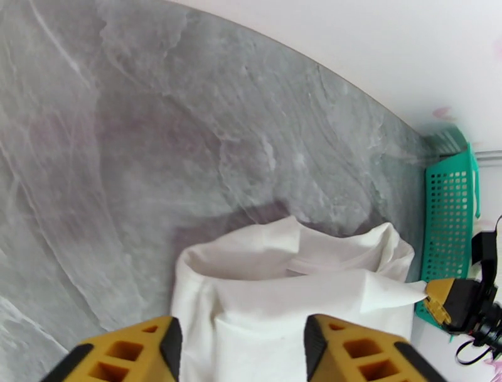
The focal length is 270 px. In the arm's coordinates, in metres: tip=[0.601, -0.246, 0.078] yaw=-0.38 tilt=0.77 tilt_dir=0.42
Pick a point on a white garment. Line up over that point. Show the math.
White garment: at (241, 306)
Where the gripper would land: (204, 298)
Error right in the picture ≈ 0.015 m
Error up in the picture ≈ -0.004 m
Picture right, in the arm's axes = (cos(yaw), sin(yaw)) = (cos(-0.38), sin(-0.38)) = (0.929, -0.371)
Picture up, in the arm's axes = (-sin(yaw), cos(yaw)) = (0.371, 0.929)
Move = error right × picture right + error up × picture up = 0.015 × (0.929, -0.371) + (-0.004) × (0.371, 0.929) = (0.012, -0.009) m
Goal = tip + move = (0.601, -0.246) + (0.012, -0.009) = (0.613, -0.255) m
Length of the move = √(0.012² + (-0.009)²) = 0.015 m
Lined up before the move (within 0.02 m)? 0.015 < 0.02, so yes
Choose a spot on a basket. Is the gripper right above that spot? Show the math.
Basket: at (452, 190)
Where the gripper would land: (204, 298)
Error right in the picture ≈ 0.415 m
Error up in the picture ≈ 0.073 m
Picture right, in the arm's axes = (cos(yaw), sin(yaw)) = (cos(-0.38), sin(-0.38)) = (0.929, -0.371)
Picture up, in the arm's axes = (-sin(yaw), cos(yaw)) = (0.371, 0.929)
Move = error right × picture right + error up × picture up = 0.415 × (0.929, -0.371) + 0.073 × (0.371, 0.929) = (0.413, -0.086) m
Goal = tip + move = (0.601, -0.246) + (0.413, -0.086) = (1.014, -0.332) m
Length of the move = √(0.413² + (-0.086)²) = 0.422 m
Lined up (within 0.02 m)? 0.422 ≥ 0.02, so no
